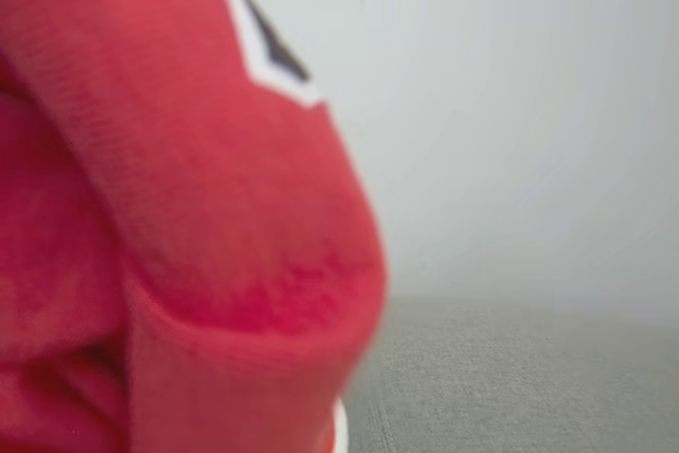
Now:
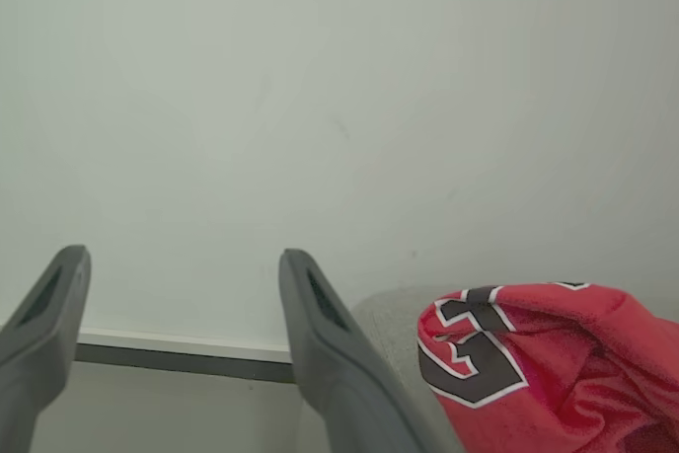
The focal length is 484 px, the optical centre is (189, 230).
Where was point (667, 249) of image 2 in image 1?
[670, 276]
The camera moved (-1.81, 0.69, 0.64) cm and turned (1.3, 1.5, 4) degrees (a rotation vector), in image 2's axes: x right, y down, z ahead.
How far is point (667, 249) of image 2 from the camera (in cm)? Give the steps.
Match in image 1: (670, 276)
Lens distortion: too large to triangulate
Estimated depth ≈ 62.9 cm
